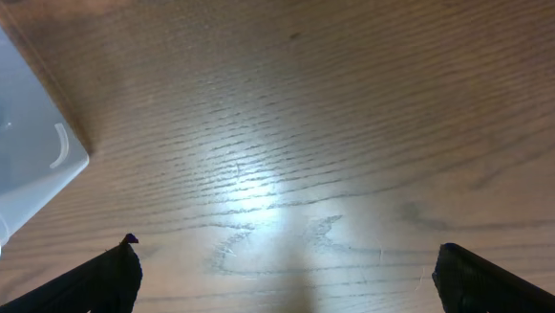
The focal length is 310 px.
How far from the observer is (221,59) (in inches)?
7.90

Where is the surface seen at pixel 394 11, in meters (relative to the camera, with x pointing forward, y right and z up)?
(0.181, 0.069, 0.086)

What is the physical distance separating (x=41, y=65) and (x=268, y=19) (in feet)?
0.515

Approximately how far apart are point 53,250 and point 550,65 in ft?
1.348

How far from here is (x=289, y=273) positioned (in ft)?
0.906

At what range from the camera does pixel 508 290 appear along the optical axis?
6.6 centimetres

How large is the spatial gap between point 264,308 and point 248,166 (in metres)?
0.154

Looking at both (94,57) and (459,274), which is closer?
(459,274)

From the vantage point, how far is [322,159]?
22.6 centimetres

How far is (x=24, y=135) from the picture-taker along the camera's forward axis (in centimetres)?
23.3

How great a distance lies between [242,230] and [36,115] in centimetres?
17.4

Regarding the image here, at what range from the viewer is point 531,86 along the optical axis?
194 mm

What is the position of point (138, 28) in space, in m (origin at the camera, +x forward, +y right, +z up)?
(0.196, -0.087, 0.081)

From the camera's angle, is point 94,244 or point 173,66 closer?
point 173,66

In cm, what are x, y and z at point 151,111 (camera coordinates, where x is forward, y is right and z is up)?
(21.9, -8.8, 3.2)

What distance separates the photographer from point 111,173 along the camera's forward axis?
244 mm

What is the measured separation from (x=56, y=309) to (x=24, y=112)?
0.720 feet

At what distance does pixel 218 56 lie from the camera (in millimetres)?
200

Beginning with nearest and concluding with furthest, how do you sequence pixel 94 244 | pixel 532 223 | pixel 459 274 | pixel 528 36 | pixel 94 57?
pixel 459 274, pixel 528 36, pixel 94 57, pixel 532 223, pixel 94 244

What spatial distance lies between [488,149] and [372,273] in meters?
0.138

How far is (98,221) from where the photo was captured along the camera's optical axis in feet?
0.869

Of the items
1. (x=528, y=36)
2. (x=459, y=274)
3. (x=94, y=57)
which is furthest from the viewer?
(x=94, y=57)

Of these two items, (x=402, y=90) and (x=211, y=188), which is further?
(x=211, y=188)
